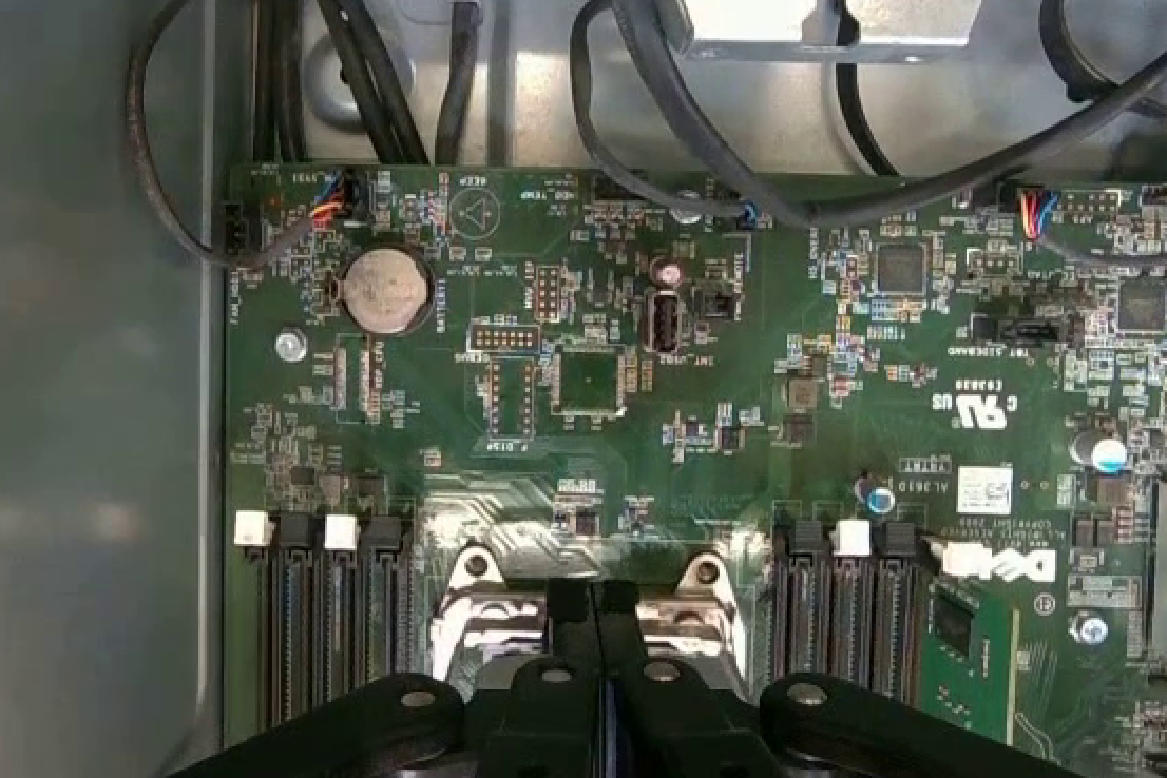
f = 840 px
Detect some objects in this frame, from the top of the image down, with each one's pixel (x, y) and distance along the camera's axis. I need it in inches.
- black cable: [847, 83]; 8.0 in
- black USB port: [663, 308]; 7.5 in
- silver capacitor: [1104, 452]; 7.5 in
- silver metal bracket: [701, 618]; 7.8 in

